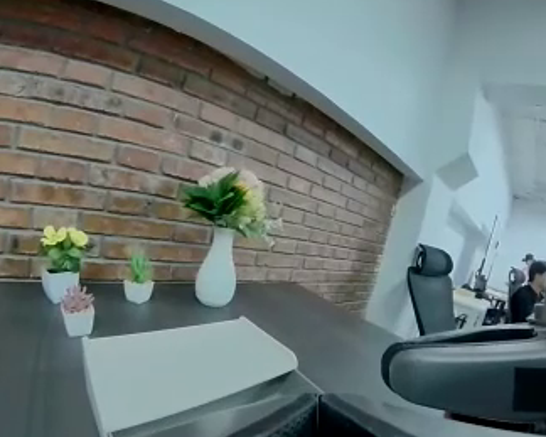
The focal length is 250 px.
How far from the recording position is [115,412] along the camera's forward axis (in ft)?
0.538

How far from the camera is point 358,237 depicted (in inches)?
49.67

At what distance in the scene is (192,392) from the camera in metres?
0.217

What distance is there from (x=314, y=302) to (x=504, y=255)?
439.1cm

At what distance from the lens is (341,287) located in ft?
4.090

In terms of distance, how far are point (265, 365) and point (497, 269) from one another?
4.752 meters

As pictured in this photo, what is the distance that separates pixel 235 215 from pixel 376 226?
39.80 inches

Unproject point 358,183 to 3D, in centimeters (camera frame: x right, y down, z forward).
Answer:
(40.1, -17.9, 118.6)

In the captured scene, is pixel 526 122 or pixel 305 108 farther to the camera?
pixel 526 122

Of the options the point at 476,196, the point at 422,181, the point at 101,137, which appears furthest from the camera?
the point at 476,196

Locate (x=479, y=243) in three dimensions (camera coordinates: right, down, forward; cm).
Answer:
(259.0, 21.6, 259.3)

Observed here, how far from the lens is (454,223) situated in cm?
191.5

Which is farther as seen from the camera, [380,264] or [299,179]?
[380,264]

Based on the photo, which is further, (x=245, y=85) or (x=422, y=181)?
(x=422, y=181)

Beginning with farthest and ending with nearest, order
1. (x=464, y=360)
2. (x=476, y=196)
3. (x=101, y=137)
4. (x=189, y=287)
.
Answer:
(x=476, y=196)
(x=189, y=287)
(x=101, y=137)
(x=464, y=360)

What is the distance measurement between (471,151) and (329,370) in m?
1.435

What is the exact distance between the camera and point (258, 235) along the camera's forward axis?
638 millimetres

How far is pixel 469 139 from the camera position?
3.802ft

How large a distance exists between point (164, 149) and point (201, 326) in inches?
19.83

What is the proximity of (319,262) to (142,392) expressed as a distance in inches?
38.19

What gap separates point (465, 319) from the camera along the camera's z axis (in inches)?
56.25

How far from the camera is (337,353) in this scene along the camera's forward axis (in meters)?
0.483

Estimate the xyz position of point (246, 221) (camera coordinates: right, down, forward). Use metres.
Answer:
(-0.063, 0.007, 0.619)
